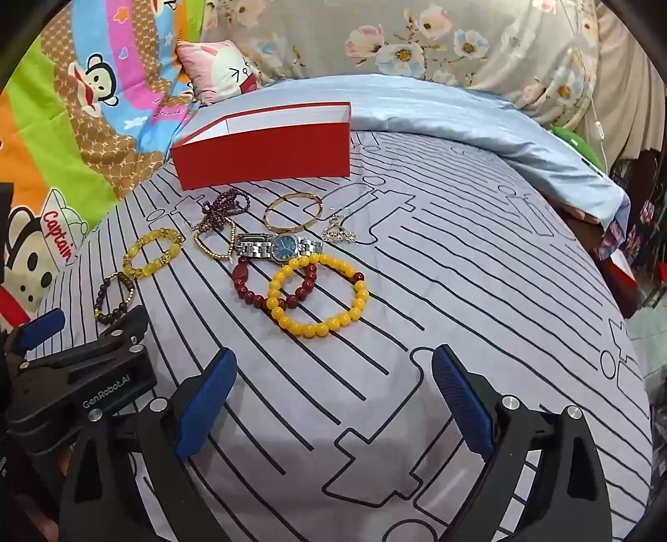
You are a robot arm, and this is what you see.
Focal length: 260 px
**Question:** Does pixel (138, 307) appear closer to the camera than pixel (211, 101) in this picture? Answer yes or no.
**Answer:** yes

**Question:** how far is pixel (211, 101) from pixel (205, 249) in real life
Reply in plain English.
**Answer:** From pixel (205, 249) to pixel (211, 101) it is 92.5 cm.

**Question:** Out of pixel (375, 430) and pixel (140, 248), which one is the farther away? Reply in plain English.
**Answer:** Of pixel (375, 430) and pixel (140, 248), the more remote from the camera is pixel (140, 248).

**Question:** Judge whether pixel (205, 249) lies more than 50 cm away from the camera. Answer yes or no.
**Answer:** no

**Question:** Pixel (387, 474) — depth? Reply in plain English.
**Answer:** From the lens, pixel (387, 474) is about 9.2 cm away.

